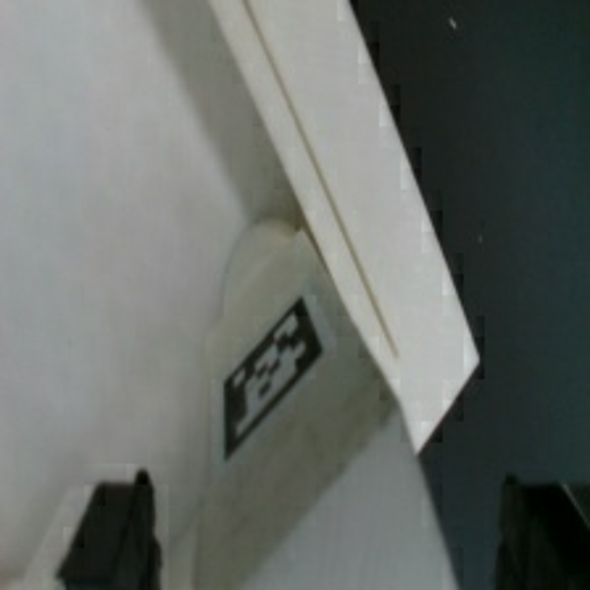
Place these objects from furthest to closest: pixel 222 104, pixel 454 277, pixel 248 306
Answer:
pixel 454 277
pixel 222 104
pixel 248 306

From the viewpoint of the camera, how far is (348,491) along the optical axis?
58 millimetres

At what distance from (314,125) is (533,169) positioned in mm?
96

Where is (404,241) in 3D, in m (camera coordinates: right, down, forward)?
(0.031, -0.008, 0.123)

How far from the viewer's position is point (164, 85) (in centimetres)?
13.0

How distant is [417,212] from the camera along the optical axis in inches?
4.80

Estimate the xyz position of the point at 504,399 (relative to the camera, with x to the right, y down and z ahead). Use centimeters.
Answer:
(8.6, 2.6, 17.5)

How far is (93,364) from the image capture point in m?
0.14

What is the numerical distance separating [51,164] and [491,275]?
156mm

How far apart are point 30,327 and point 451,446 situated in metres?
0.16

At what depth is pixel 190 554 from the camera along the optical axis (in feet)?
0.48

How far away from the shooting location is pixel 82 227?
0.435ft

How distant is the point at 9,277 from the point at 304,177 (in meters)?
0.10

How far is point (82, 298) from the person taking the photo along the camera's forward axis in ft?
0.45

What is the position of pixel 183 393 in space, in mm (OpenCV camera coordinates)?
(-41, 21, 147)

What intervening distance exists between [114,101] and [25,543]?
0.09m

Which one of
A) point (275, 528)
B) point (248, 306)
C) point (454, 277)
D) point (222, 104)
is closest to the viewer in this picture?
point (275, 528)

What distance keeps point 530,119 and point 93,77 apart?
151 mm

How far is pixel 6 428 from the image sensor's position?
0.456ft

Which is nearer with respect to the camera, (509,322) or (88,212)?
(88,212)

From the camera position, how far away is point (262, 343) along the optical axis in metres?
0.10

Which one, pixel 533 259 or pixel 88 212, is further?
pixel 533 259

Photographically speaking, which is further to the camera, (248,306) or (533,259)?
(533,259)
